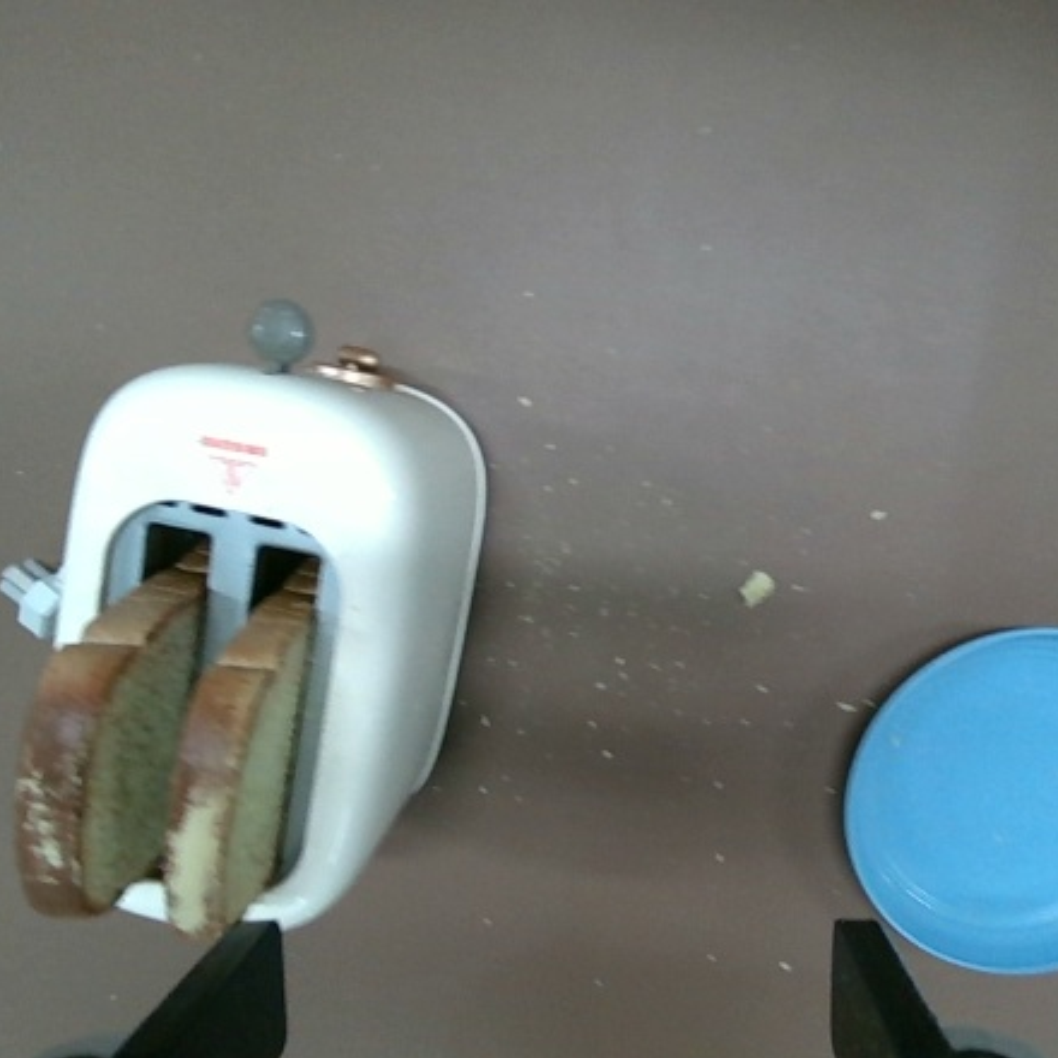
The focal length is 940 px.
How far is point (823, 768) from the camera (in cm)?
52.4
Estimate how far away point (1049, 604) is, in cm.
50.7
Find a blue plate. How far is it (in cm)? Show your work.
Pixel: (1030, 792)
Edge pixels: (1029, 631), (1029, 972)
Size in the image = 972 - 631 = 341 px
Real size ≈ 19.5 cm
Distance = focal length * real size / size in the image = 940 * 19.5 / 341 = 53.8 cm
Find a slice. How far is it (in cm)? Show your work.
Pixel: (107, 720)
Edge pixels: (70, 915), (128, 596)
Size in the image = sqrt((128 - 70)^2 + (915 - 596)^2) = 324 px
Real size ≈ 10.5 cm
Distance = focal length * real size / size in the image = 940 * 10.5 / 324 = 30.5 cm
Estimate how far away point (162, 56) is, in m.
0.462
